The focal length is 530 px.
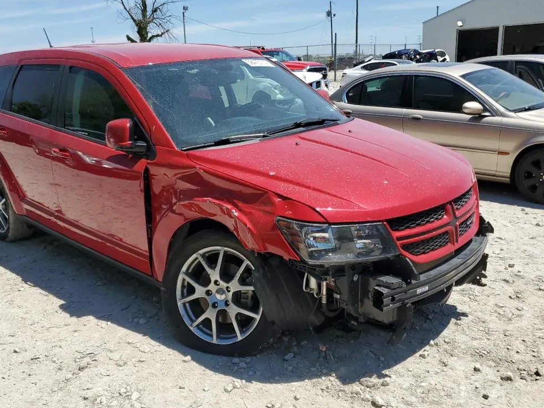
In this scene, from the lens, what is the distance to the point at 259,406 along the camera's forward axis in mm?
2824

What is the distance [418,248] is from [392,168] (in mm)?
508

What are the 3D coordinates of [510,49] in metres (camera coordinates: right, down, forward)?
(15.11, -9.81, 34.37)

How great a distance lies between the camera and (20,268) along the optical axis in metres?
4.80

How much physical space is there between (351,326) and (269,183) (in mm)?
972

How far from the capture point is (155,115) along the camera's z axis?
336 centimetres

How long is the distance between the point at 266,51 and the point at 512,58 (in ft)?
45.8

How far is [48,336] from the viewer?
142 inches

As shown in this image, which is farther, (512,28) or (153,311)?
(512,28)

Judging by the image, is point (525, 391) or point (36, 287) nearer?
point (525, 391)

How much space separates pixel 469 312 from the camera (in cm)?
377

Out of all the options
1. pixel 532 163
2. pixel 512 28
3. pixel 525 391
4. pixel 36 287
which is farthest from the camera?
pixel 512 28

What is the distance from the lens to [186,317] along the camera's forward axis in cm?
328

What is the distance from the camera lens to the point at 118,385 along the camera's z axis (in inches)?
119

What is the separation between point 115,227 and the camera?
3.70 metres

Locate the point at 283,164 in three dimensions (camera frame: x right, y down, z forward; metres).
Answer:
(0.06, -0.22, 3.02)

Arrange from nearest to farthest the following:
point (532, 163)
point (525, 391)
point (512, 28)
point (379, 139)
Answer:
point (525, 391), point (379, 139), point (532, 163), point (512, 28)

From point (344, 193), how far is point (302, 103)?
1551 mm

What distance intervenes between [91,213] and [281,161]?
5.43 ft

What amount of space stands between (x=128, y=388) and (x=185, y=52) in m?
2.44

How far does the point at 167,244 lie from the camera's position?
331 centimetres

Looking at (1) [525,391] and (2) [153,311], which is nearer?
(1) [525,391]

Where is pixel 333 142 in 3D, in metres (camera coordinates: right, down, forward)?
(0.40, -0.40, 3.46)
